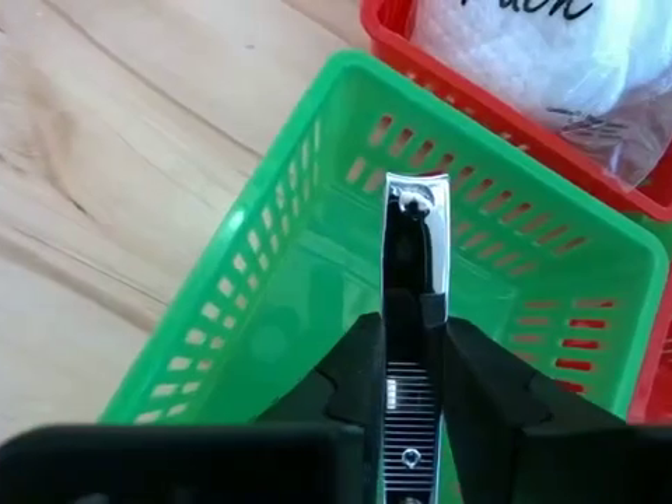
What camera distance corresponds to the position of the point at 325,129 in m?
0.13

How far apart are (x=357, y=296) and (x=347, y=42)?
4.05 inches

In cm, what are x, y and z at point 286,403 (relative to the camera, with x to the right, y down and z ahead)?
(-0.7, 2.1, 6.5)

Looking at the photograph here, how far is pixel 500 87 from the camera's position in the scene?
0.427 feet

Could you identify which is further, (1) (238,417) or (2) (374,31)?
(1) (238,417)

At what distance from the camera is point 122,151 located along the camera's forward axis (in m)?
0.16

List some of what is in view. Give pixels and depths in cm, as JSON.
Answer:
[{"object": "white wrapped packet", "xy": [578, 51], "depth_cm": 12.0}, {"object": "silver nail clipper", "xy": [413, 266], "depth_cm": 10.0}, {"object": "green bin", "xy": [339, 303], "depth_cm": 16.4}]

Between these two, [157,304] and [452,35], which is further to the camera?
[157,304]

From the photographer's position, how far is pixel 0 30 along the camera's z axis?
0.16 metres

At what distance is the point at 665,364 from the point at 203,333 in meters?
0.18

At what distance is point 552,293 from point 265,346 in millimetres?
101

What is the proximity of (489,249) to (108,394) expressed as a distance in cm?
13.6

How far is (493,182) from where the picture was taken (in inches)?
5.28

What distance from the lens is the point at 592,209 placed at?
0.13 m

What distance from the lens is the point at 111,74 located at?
166mm

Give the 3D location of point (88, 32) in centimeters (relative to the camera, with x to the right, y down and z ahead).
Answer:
(-8.7, -7.8, 16.7)

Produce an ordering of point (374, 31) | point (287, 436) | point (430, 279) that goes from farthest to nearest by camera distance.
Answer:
point (374, 31), point (430, 279), point (287, 436)

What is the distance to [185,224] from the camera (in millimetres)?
161
